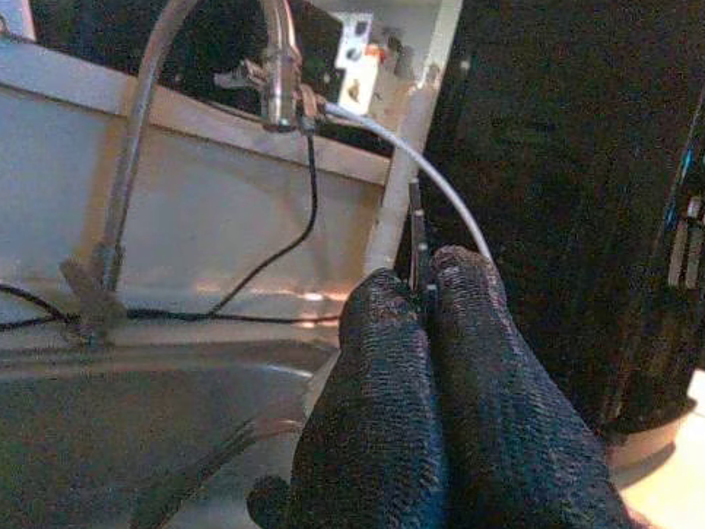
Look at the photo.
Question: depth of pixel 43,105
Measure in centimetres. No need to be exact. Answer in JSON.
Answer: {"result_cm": 48}

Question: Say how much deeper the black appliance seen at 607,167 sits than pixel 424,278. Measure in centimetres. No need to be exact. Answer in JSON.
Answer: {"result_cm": 42}

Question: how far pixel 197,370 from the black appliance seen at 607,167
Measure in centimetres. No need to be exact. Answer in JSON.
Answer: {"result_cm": 42}

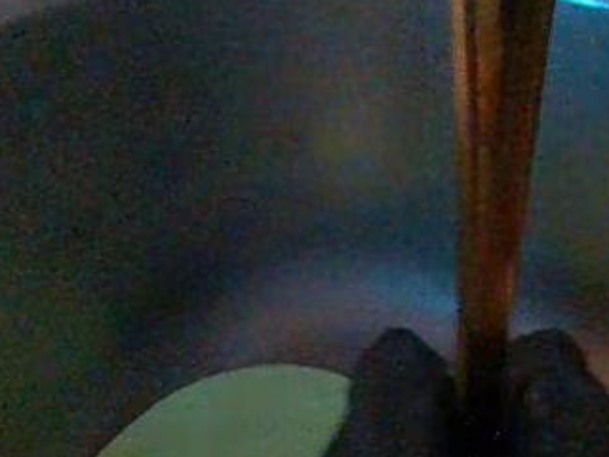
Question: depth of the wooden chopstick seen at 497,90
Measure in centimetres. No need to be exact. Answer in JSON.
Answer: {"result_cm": 7}

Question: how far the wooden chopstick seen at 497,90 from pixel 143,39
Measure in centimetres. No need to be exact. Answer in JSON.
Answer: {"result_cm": 22}

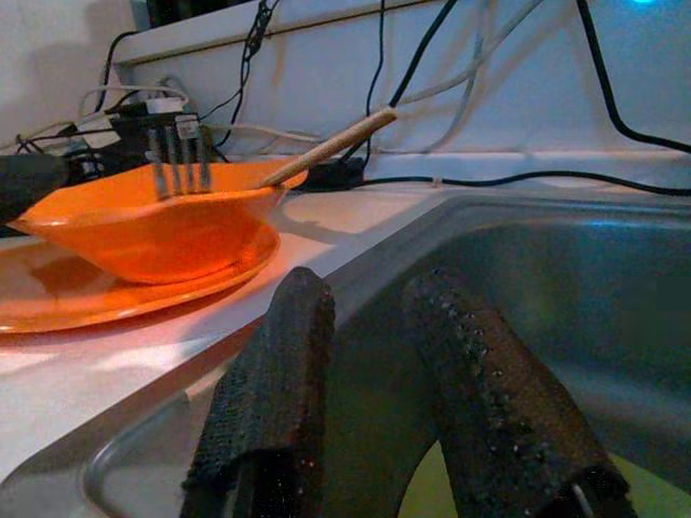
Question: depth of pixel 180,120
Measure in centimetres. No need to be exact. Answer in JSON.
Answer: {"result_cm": 63}

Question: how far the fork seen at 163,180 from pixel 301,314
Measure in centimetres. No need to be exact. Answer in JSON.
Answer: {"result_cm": 31}

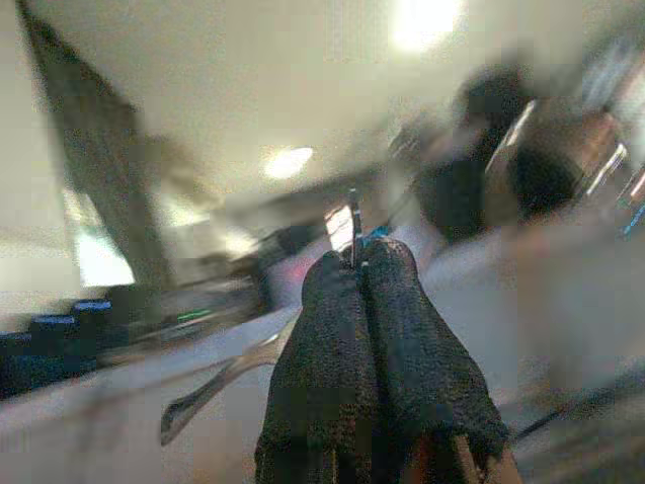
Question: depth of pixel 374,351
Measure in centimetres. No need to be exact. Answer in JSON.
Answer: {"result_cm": 7}

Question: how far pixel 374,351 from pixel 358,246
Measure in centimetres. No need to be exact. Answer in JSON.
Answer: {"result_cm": 3}

